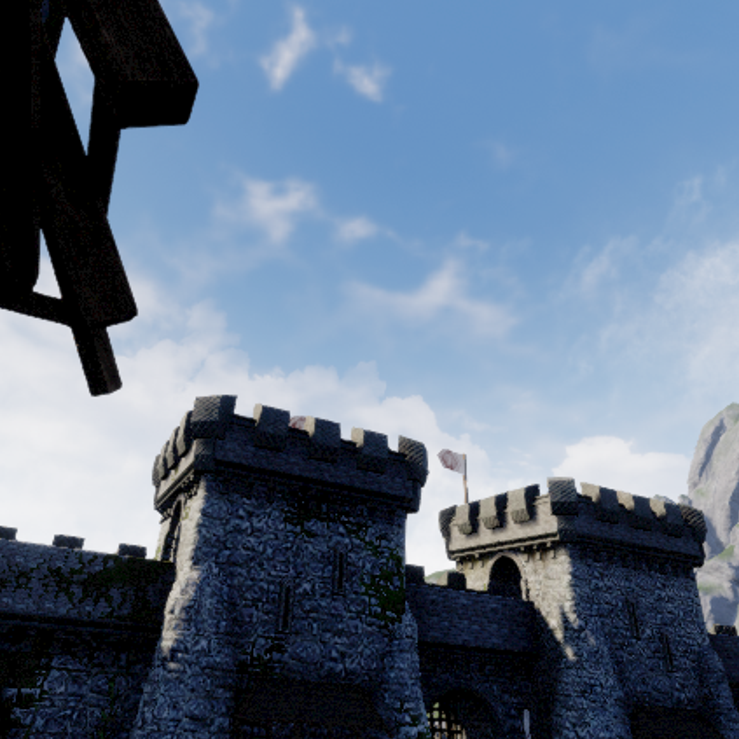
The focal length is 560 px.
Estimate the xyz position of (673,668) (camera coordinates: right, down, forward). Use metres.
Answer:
(15.68, 15.72, 31.39)

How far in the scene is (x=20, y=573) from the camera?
2032 cm

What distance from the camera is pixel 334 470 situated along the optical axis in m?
25.4

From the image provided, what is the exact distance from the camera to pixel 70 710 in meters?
20.0

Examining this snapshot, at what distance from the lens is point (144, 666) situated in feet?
71.3

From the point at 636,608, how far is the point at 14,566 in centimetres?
3055

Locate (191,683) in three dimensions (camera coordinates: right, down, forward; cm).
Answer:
(-634, 1102, 1904)

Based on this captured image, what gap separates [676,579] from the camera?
34.3 m

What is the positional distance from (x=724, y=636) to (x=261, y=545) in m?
30.2

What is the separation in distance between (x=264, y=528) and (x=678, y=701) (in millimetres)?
23957

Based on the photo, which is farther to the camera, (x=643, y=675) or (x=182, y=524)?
(x=643, y=675)

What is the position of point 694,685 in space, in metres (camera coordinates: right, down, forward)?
(16.93, 16.78, 31.80)

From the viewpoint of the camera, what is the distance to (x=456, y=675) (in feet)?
94.2

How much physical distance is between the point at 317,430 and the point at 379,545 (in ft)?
19.6

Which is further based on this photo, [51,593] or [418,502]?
[418,502]

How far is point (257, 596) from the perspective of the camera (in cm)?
2205

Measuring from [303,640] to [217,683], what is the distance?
3871 mm

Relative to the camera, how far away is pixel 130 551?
2635 cm

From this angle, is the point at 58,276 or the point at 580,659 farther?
the point at 580,659

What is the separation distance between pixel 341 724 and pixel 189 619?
6.91 metres

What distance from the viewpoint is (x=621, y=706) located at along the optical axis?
28.2 metres

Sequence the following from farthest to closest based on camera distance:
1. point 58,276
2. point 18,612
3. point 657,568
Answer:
point 657,568
point 18,612
point 58,276

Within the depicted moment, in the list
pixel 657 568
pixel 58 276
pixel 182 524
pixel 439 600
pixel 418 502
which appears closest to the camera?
pixel 58 276
